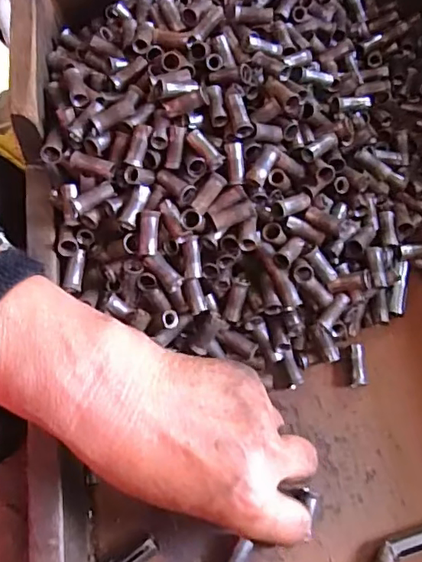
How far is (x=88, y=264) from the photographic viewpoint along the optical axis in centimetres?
32.8

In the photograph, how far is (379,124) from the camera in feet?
1.19

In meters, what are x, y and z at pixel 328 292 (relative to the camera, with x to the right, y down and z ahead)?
(0.072, 0.005, 0.328)

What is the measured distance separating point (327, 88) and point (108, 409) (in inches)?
9.29

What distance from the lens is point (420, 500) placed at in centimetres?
33.0

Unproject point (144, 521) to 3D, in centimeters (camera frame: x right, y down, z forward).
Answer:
(-3.6, 13.3, 32.7)

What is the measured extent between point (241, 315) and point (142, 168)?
10.5cm

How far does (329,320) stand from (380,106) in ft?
0.52

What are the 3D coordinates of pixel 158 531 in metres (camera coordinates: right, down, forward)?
(-0.028, 0.137, 0.325)

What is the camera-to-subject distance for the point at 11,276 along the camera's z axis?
0.900ft

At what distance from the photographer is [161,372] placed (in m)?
0.27

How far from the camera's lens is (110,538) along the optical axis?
326 millimetres

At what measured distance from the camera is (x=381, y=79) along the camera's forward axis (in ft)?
1.22

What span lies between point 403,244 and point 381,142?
0.245 feet

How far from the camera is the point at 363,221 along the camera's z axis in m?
0.34

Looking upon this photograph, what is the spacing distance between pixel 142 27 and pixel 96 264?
0.503 feet

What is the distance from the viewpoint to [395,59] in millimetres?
385
